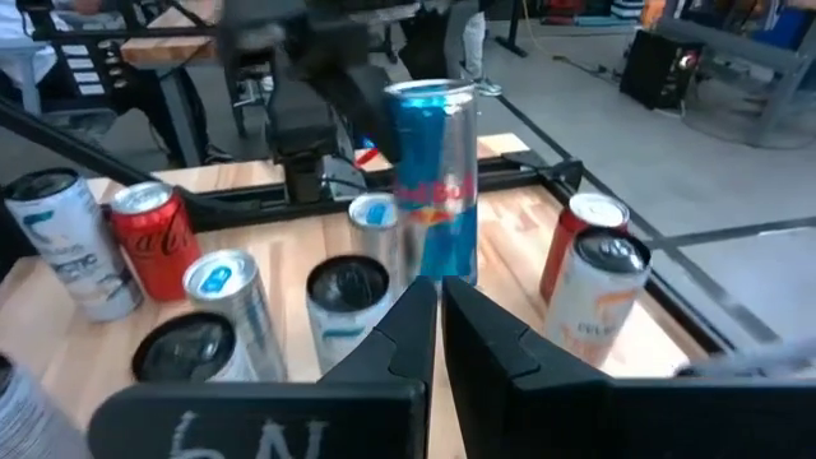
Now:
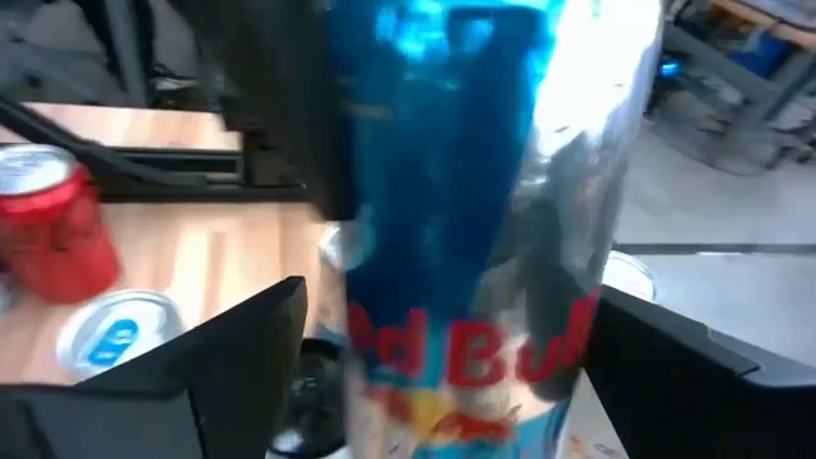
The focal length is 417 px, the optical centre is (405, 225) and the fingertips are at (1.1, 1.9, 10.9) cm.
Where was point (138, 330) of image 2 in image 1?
[230, 272]
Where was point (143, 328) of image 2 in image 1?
[234, 270]
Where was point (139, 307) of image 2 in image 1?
[230, 260]
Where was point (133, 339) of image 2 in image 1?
[228, 277]
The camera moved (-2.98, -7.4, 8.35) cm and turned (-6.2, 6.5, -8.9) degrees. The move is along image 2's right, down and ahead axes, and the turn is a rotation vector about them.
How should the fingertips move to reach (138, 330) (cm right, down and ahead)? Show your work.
Same point in image 1: (230, 272)
Lens distortion: small
With the camera's turn undone = (230, 272) rotated by (6.2, -6.5, 8.9) degrees = (170, 195)
Disparity in y = 195 - 330 = -135 px
Pixels from centre = 195 - 225 = -30 px
Depth = (focal length * move down - pixels from centre * move ahead) / disparity = (417 * (-7.4) - (-30) * 8.35) / (-135) = (-3085.8 - (-250.5)) / (-135) = -2835.3 / (-135) = 21.0 cm
Right of the camera ≈ -13.6 cm
Down from the camera ≈ 5.4 cm
From the fingertips = (right, down, depth) - fingertips = (-13.6, 5.4, 21.0) - (1.1, 1.9, 10.9) = (-14.7, 3.5, 10.1) cm
Between the fingers? no
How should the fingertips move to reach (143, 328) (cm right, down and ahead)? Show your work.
Same point in image 1: (234, 270)
Lens distortion: small
With the camera's turn undone = (234, 270) rotated by (6.2, -6.5, 8.9) degrees = (175, 194)
Disparity in y = 194 - 328 = -134 px
Pixels from centre = 194 - 225 = -31 px
Depth = (focal length * move down - pixels from centre * move ahead) / disparity = (417 * (-7.4) - (-31) * 8.35) / (-134) = (-3085.8 - (-258.85)) / (-134) = -2826.95 / (-134) = 21.1 cm
Right of the camera ≈ -13.4 cm
Down from the camera ≈ 5.3 cm
From the fingertips = (right, down, depth) - fingertips = (-13.4, 5.3, 21.1) - (1.1, 1.9, 10.9) = (-14.5, 3.4, 10.2) cm
Between the fingers? no
